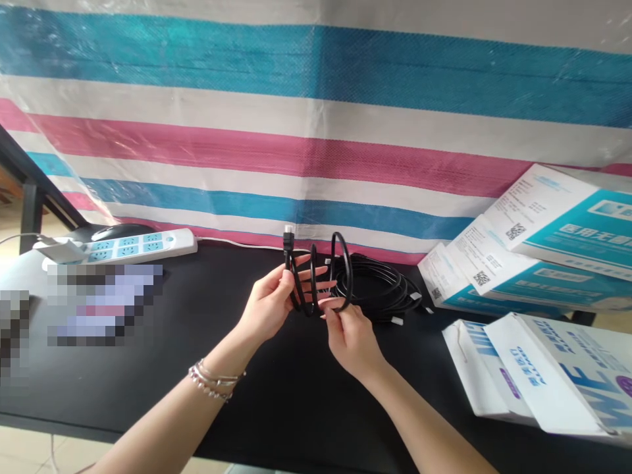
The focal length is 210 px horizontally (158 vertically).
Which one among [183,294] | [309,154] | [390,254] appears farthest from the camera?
[390,254]

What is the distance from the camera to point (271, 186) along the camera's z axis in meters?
0.363

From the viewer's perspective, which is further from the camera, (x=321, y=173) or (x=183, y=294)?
(x=183, y=294)

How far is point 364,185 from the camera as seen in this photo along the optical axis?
1.204 ft

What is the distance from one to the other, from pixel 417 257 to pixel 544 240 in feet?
0.904

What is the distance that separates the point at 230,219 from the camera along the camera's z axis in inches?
18.22

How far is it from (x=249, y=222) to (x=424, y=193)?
0.359 metres

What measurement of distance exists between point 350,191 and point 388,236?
6.95 inches

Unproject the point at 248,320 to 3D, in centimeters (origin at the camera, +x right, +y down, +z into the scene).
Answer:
(-7.1, 11.3, 21.0)

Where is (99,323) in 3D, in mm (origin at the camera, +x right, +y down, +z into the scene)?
(-344, 182, 310)

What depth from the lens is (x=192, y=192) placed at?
0.390 m

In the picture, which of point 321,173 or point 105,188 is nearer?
point 321,173

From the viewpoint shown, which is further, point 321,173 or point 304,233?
point 304,233

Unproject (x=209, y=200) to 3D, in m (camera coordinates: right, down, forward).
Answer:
(-0.215, -0.098, 0.402)

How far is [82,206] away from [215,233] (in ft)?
1.520

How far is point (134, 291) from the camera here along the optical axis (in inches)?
13.77

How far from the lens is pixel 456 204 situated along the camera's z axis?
0.374 metres

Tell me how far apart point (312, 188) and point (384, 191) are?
12.9 centimetres

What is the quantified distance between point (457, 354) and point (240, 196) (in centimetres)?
49.3

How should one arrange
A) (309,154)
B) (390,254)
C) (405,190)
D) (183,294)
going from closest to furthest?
(309,154) < (405,190) < (183,294) < (390,254)

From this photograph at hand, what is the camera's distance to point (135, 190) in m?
0.395

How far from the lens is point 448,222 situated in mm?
408

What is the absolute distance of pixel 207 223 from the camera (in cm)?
46.5
